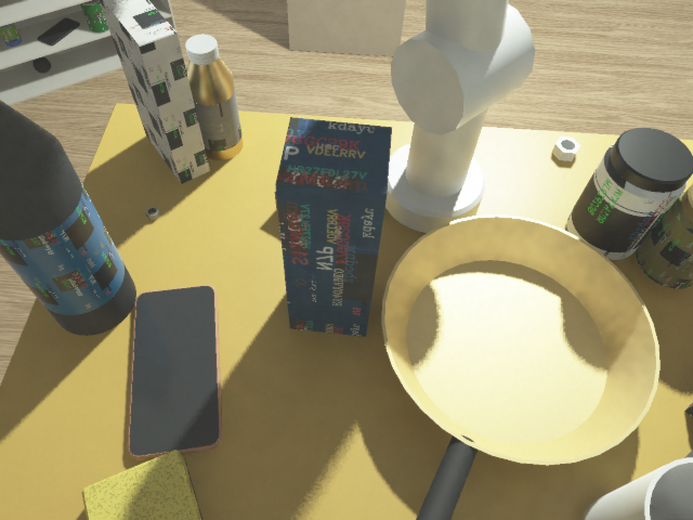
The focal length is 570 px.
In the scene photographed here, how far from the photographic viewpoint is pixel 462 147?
20.73 inches

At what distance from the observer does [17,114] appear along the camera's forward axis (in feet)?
1.20

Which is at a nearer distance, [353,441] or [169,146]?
[353,441]

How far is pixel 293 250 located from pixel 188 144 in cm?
23.7

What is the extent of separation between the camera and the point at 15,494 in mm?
444

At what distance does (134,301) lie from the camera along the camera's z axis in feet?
1.78

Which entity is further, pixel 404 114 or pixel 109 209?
pixel 404 114

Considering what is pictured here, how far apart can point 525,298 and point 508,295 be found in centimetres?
1.7

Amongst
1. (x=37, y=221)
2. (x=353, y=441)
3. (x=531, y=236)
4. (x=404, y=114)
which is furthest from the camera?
(x=404, y=114)

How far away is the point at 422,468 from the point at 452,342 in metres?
0.12

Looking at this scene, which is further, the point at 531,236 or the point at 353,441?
the point at 531,236

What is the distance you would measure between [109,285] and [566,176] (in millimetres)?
501

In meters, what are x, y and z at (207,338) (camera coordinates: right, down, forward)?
(-0.126, 0.071, 0.515)

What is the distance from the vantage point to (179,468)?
17.09 inches

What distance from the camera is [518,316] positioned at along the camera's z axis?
544 millimetres

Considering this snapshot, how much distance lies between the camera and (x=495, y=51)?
0.45m

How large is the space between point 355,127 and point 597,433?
31.4 centimetres

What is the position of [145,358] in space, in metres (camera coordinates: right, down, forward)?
(-0.178, 0.087, 0.503)

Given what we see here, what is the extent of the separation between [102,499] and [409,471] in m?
0.24

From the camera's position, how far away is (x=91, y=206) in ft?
1.45

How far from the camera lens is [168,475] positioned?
0.43 meters

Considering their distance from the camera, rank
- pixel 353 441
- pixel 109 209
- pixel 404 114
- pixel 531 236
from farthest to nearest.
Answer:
1. pixel 404 114
2. pixel 109 209
3. pixel 531 236
4. pixel 353 441

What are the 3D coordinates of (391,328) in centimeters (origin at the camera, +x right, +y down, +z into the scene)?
(4.0, 6.1, 50.0)
